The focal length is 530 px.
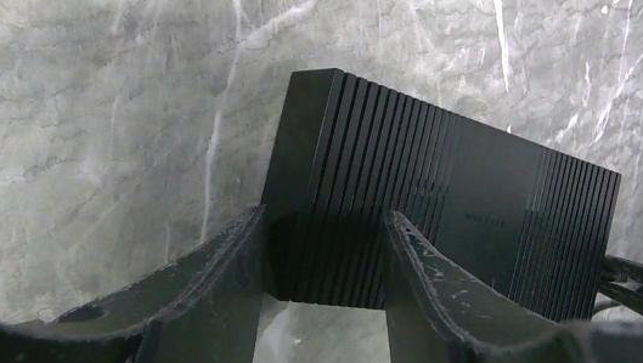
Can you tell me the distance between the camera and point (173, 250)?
0.155m

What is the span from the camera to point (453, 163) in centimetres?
16.8

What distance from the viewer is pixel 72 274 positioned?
14.4 centimetres

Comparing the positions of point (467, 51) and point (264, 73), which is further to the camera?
point (467, 51)

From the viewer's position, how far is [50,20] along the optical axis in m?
0.134

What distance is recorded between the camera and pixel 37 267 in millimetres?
139

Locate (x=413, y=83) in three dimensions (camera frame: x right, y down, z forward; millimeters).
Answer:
(34, -36, 189)

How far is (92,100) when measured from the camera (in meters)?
0.141

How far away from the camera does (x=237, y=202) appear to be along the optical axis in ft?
0.534

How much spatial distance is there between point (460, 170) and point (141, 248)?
10.0cm

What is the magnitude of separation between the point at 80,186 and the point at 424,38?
0.124 meters

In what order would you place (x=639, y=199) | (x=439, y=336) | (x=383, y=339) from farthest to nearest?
(x=639, y=199) → (x=383, y=339) → (x=439, y=336)

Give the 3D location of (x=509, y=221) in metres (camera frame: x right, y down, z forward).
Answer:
(0.066, 0.014, 0.181)

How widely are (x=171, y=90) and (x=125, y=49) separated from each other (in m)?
0.016

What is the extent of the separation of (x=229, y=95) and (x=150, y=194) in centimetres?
3.7

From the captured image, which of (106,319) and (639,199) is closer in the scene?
(106,319)

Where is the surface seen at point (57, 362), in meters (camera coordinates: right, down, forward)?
(-0.023, 0.016, 0.047)

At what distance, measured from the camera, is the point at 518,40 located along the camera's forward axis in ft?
0.692

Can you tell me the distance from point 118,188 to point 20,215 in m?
0.024

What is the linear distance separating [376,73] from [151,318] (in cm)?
12.8

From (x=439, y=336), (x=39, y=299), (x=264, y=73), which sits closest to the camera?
(x=439, y=336)

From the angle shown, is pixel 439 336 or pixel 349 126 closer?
pixel 439 336

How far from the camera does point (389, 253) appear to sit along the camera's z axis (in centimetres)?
12.0
